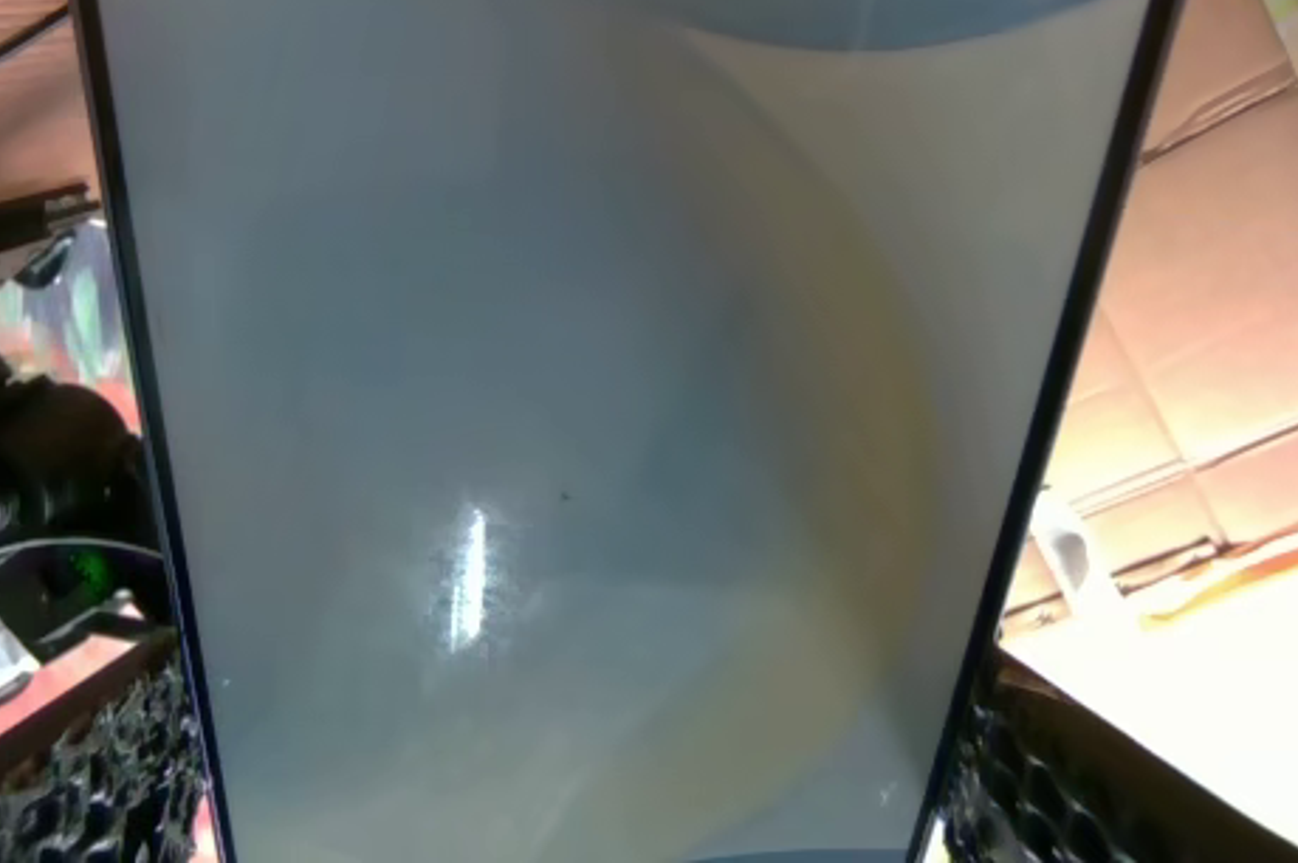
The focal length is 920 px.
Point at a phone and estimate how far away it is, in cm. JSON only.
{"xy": [622, 139], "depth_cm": 6.8}
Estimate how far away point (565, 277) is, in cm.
7.2
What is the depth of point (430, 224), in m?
0.071
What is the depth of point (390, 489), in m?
0.079
